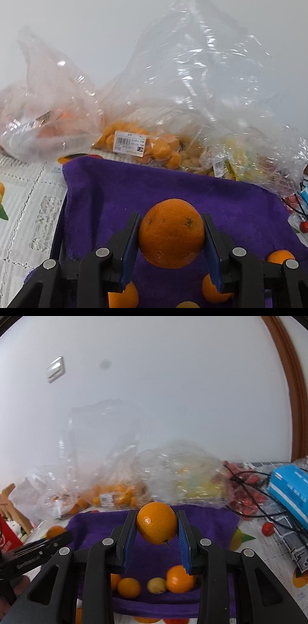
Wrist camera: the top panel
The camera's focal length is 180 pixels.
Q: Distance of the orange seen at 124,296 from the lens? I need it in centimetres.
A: 11.1
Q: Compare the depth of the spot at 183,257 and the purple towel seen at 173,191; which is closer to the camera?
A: spot at 183,257
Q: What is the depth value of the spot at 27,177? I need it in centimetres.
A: 21.8
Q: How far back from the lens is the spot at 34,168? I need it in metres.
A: 0.236
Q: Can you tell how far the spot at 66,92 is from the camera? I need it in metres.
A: 0.184
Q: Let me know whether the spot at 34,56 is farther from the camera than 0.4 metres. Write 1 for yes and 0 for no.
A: 0
